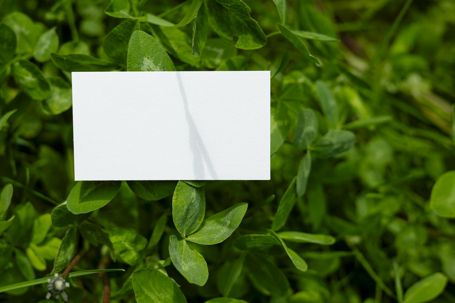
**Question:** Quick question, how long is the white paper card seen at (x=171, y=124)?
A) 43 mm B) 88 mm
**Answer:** B)

